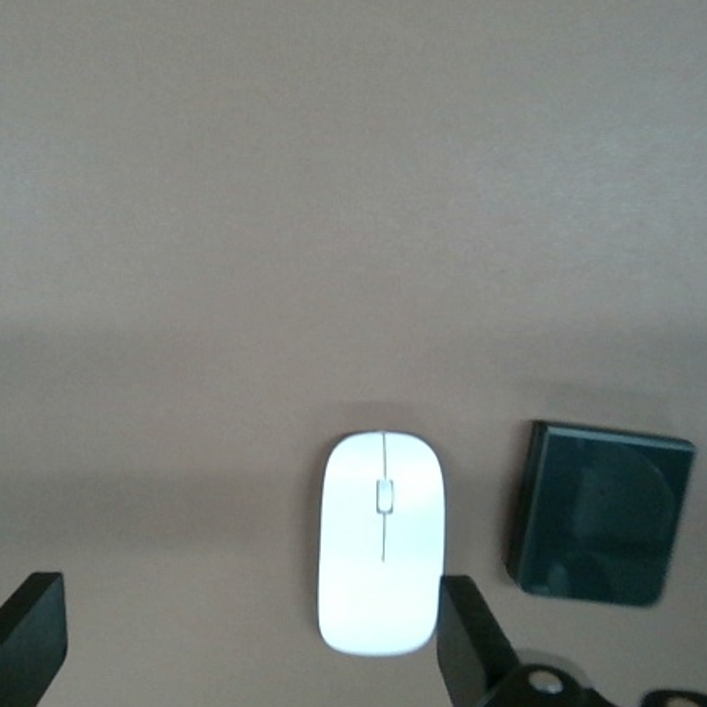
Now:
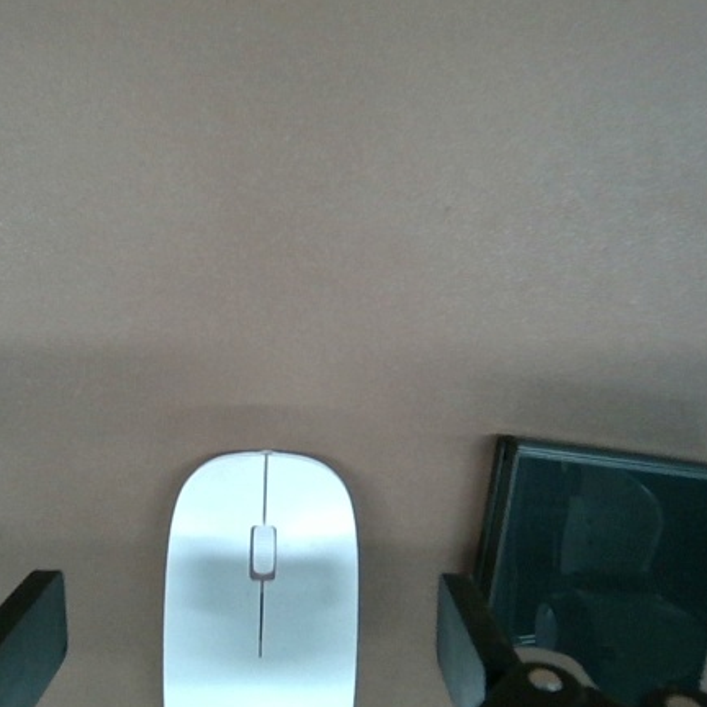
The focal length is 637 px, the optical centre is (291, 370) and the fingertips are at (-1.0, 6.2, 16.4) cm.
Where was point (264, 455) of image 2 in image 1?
[382, 434]
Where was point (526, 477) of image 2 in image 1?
[552, 450]
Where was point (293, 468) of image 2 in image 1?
[402, 442]
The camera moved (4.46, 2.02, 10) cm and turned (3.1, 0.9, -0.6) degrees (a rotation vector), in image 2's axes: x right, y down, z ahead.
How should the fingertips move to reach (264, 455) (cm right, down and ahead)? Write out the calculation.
In image 1: (382, 434)
Lens distortion: small
Without the rotation = (382, 434) rotated by (-3.1, -0.9, 0.6) degrees = (372, 470)
Shift in x = 372 - 264 = 108 px
Pixels from centre = 372 - 291 = 81 px
Depth = (focal length × move right - pixels from centre × move ahead) / shift = (637 × 4.46 - 81 × 10) / 108 = (2841.02 - 810) / 108 = 2031.02 / 108 = 18.8 cm
Right of the camera = (x - centre x) × depth / focal length = (264 - 291) × 18.8 / 637 = -0.8 cm
Down from the camera = (y - centre y) × depth / focal length = (455 - 370) × 18.8 / 637 = 2.5 cm
Offset = (right, down, depth) - fingertips = (-0.8, 2.5, 18.8) - (-1.0, 6.2, 16.4) = (0.2, -3.7, 2.4) cm
Is that point where the fingertips would close? no
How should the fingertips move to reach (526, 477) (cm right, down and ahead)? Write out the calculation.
In image 1: (552, 450)
Lens distortion: small, but there's too little parallax to triangulate reliably
Estimated depth ≈ 18.5 cm
Right of the camera = (x - centre x) × depth / focal length = (526 - 291) × 18.5 / 637 = 6.8 cm
Down from the camera = (y - centre y) × depth / focal length = (477 - 370) × 18.5 / 637 = 3.1 cm
Offset = (right, down, depth) - fingertips = (6.8, 3.1, 18.5) - (-1.0, 6.2, 16.4) = (7.8, -3.1, 2.1) cm
Is that point where the fingertips would close? no
